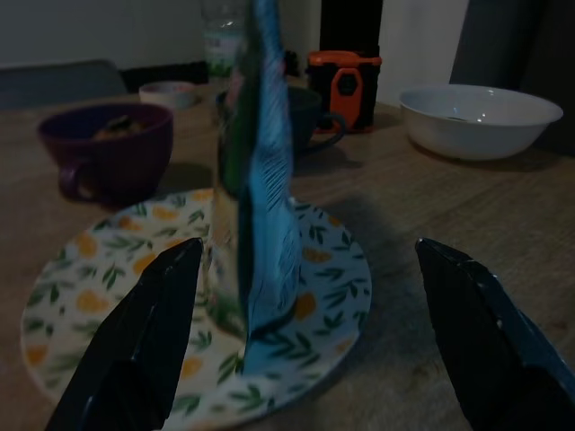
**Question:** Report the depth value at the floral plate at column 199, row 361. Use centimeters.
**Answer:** That's 16.8 centimeters.

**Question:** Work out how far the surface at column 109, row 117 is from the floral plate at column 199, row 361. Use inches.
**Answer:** approx 9.1 inches

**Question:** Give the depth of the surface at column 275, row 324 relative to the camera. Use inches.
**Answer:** Roughly 7.1 inches from the viewpoint.

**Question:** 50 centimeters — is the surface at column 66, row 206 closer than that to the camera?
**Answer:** Yep

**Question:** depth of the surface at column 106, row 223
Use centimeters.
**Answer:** I'd say 25.1 centimeters.

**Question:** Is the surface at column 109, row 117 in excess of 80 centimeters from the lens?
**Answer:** Nope

